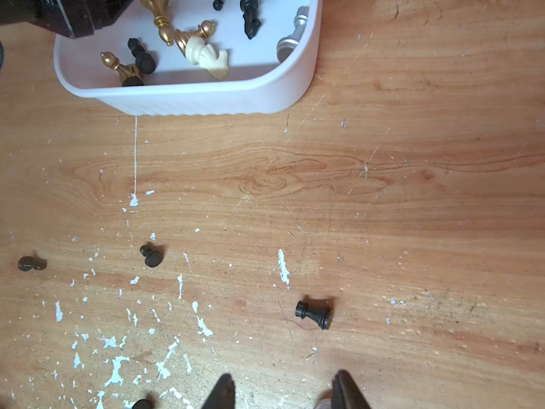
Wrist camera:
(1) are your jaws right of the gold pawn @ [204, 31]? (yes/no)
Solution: Yes.
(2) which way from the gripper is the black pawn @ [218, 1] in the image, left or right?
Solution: Left.
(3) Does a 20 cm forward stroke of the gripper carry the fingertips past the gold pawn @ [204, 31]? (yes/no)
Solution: No.
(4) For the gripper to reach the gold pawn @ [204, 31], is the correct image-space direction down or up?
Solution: Up.
